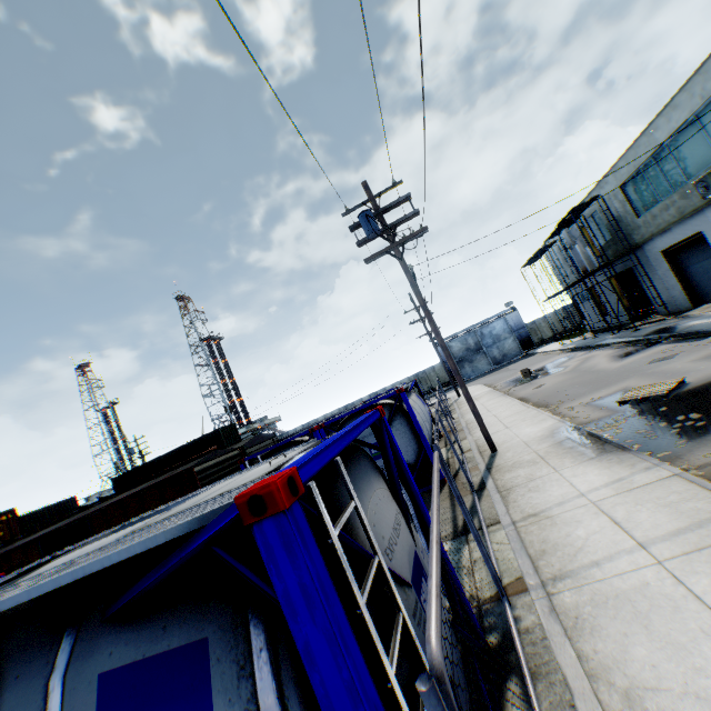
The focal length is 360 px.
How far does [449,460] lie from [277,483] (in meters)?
11.9

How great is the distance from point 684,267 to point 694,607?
2511 cm

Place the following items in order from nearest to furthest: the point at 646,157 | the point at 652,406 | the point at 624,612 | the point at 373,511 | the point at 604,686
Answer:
the point at 373,511
the point at 604,686
the point at 624,612
the point at 652,406
the point at 646,157

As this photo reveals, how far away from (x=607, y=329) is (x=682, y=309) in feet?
27.1

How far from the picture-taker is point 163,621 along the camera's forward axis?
6.55ft

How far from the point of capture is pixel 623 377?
45.5 ft

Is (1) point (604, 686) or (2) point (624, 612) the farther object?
(2) point (624, 612)

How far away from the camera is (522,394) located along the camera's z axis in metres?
19.6

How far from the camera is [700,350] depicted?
12.8m

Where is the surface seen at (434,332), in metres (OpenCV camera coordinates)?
(2.59, -0.74, 11.59)

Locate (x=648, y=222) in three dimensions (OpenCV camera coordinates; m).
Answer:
(17.74, -8.05, 21.55)

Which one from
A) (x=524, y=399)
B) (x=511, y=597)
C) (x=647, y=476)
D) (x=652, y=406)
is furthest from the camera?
(x=524, y=399)

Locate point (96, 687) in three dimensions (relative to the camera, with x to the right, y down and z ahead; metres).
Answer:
(-1.44, 1.84, 1.97)

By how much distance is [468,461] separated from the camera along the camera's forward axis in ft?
37.3

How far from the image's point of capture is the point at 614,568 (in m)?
4.42

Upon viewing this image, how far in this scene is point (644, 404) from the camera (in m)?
9.98

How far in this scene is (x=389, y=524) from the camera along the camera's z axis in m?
2.84

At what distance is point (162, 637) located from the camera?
1943 millimetres

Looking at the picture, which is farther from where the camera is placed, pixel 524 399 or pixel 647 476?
pixel 524 399

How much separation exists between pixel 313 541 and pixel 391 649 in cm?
83

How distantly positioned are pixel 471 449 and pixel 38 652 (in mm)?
12113

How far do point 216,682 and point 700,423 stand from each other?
978 cm

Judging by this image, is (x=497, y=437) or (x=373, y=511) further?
(x=497, y=437)
